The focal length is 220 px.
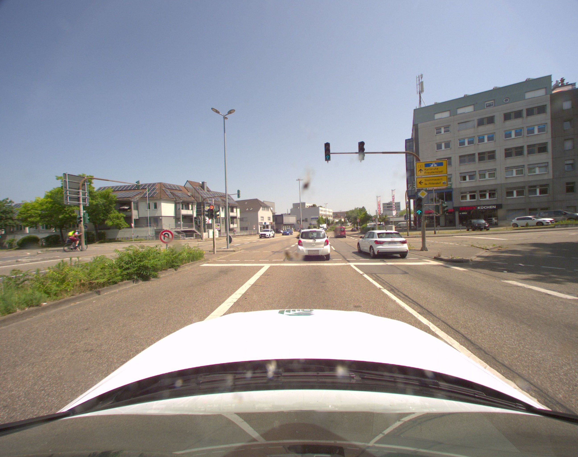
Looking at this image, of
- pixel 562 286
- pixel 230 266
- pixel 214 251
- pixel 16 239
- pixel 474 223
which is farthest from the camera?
pixel 16 239

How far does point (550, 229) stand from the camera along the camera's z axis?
84.3 ft

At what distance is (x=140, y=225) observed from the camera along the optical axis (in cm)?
4025

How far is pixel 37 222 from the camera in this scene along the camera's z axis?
35909 millimetres

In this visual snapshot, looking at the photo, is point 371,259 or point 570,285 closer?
point 570,285

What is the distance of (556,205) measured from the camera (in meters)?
33.1

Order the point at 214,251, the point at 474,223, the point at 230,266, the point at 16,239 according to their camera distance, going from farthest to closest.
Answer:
the point at 16,239 → the point at 474,223 → the point at 214,251 → the point at 230,266

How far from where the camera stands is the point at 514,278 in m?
6.26

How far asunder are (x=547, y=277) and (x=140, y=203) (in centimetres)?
5149

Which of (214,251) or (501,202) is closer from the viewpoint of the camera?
(214,251)

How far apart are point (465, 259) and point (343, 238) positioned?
21.5 m

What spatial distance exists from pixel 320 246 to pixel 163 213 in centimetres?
4104

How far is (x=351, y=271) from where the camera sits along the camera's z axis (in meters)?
7.62

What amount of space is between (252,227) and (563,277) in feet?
231

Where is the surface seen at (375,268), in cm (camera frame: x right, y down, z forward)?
(305, 152, 800)

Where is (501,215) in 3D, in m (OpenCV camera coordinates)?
(34.69, -1.89, 35.97)

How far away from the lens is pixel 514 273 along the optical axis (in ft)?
22.2

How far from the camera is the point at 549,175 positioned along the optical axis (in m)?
33.4

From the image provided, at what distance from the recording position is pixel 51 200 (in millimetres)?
37992

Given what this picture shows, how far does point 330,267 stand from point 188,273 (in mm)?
5342

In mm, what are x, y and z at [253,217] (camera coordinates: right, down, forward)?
(-13382, -3398, 73081)

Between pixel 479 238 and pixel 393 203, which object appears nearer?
pixel 479 238

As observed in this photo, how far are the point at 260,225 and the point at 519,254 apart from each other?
219ft
